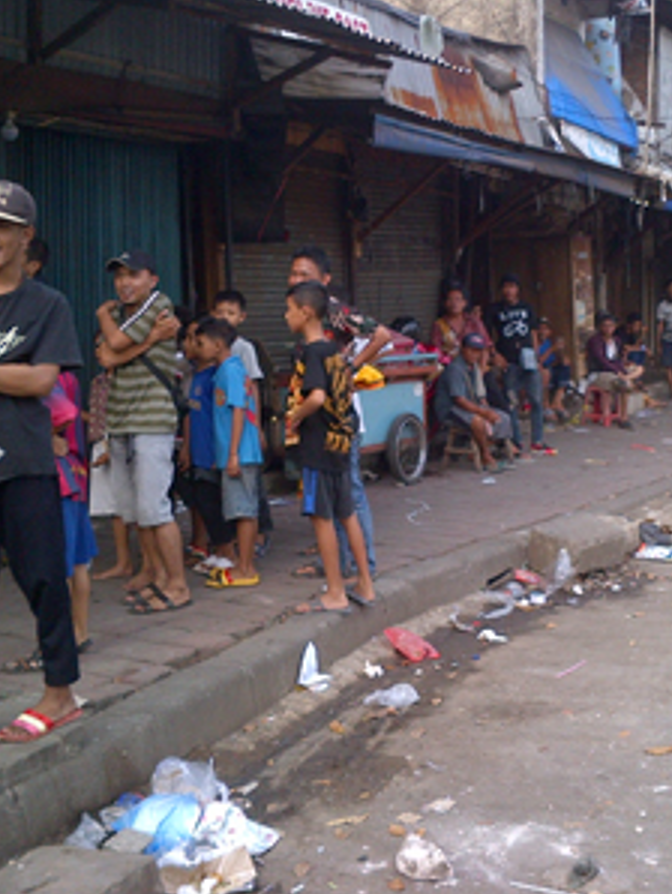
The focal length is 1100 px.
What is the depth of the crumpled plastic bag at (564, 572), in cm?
707.0
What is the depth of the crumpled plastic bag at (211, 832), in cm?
353.7
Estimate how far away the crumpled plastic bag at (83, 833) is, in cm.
354.9
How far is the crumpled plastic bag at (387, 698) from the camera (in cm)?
486.9
